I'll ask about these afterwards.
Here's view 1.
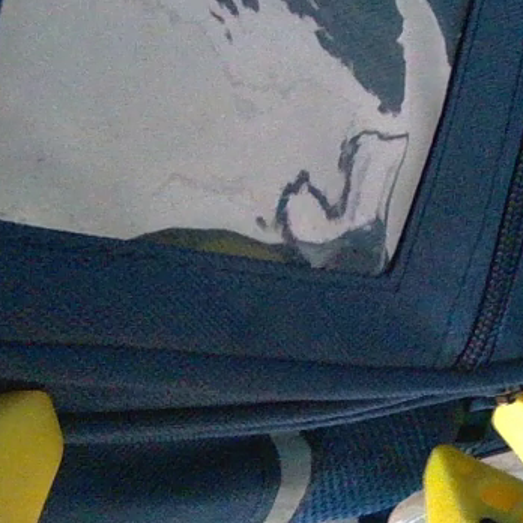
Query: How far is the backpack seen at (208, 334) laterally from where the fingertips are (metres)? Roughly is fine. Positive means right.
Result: -0.02
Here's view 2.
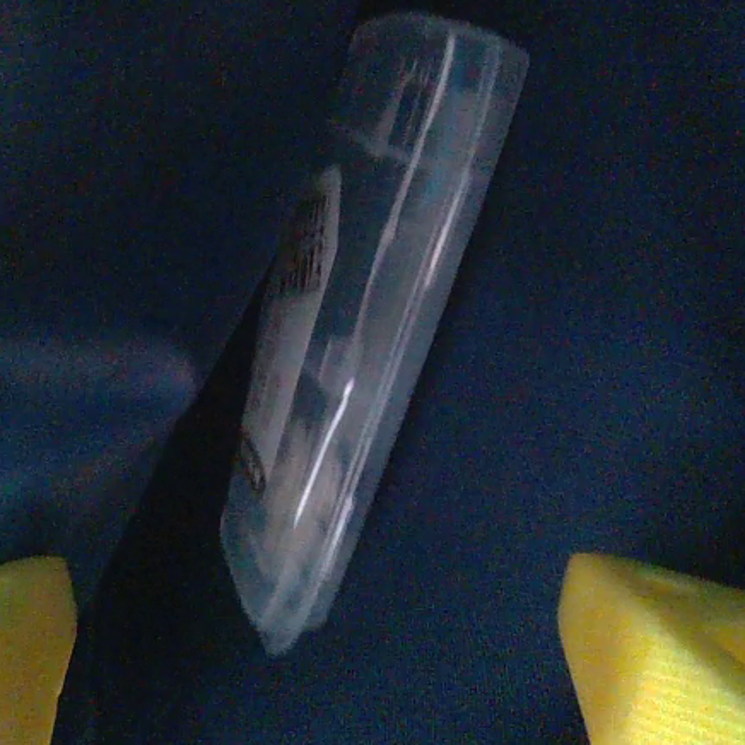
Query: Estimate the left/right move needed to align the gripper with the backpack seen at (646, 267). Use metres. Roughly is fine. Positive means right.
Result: 0.06
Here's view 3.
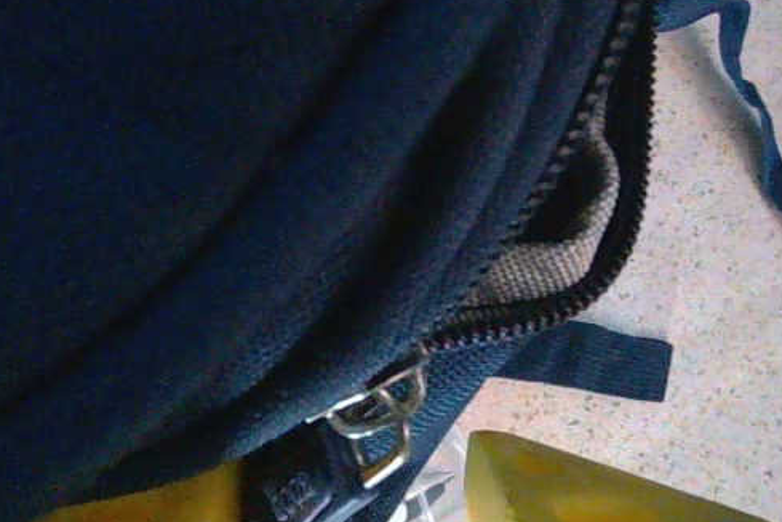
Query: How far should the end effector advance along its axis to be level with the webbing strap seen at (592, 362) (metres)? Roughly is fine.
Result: 0.13
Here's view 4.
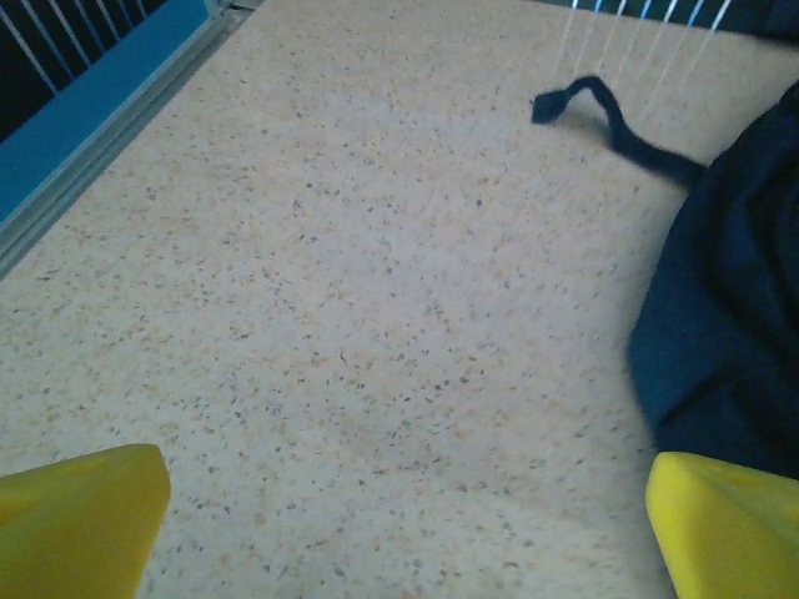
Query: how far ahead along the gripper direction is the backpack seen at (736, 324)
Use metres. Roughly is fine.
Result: 0.09
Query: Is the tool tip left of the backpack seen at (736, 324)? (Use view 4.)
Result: yes
